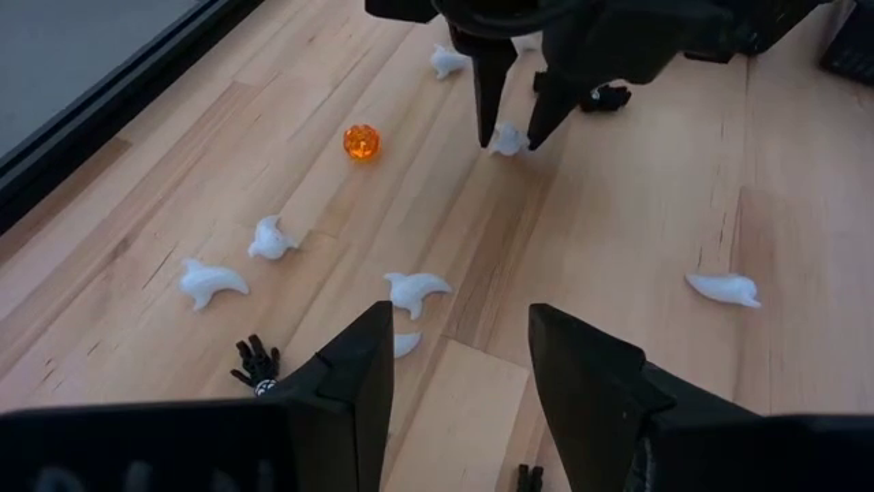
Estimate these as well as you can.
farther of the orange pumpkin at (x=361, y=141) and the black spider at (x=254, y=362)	orange pumpkin
